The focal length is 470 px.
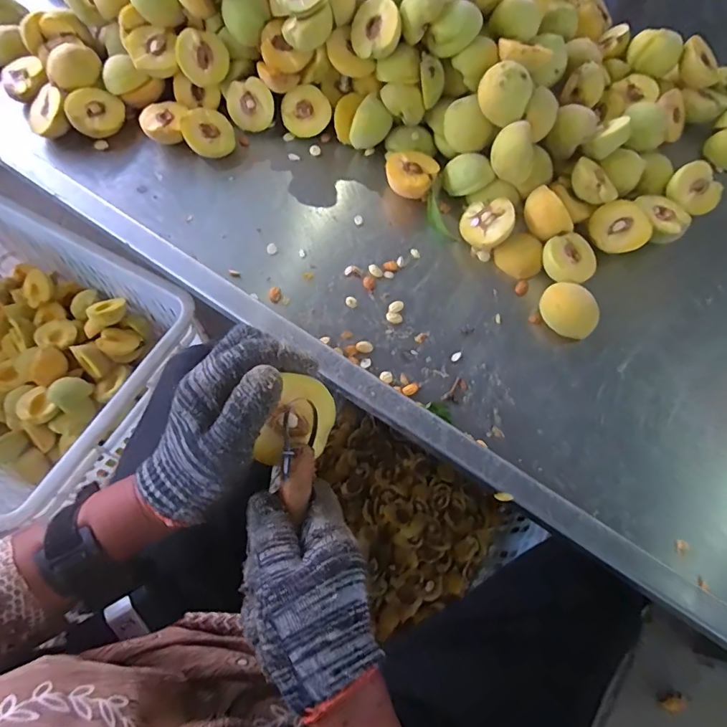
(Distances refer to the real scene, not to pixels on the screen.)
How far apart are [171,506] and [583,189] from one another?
529mm

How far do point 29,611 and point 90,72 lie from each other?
2.079 ft

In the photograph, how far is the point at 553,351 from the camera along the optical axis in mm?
517

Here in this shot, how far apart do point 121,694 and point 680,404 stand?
53.8 centimetres

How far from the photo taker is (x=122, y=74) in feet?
1.96

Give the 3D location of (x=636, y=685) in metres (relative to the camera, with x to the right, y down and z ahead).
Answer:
(0.460, 0.544, 0.794)

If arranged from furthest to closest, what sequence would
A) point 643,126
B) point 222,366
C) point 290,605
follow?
1. point 643,126
2. point 222,366
3. point 290,605

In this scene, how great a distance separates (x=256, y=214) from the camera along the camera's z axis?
565mm

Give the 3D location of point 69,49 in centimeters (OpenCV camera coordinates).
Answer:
(-37.4, -40.0, 60.0)

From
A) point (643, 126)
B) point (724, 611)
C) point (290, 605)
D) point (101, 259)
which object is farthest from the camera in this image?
point (101, 259)

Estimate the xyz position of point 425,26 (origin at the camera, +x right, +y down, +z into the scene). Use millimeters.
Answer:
(70, -381, 531)

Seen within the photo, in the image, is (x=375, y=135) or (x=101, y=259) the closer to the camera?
(x=375, y=135)

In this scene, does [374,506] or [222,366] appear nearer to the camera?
[222,366]

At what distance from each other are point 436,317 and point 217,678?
378 millimetres

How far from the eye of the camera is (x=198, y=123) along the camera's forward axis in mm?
579

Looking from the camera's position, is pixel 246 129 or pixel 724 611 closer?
pixel 724 611

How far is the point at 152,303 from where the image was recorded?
748 mm

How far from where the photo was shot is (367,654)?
24.9 centimetres

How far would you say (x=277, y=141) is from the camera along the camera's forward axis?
0.62 m

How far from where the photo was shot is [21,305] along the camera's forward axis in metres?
0.83

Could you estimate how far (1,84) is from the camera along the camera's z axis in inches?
25.04

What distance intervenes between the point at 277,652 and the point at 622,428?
0.40 m

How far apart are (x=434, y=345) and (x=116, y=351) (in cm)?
55.7
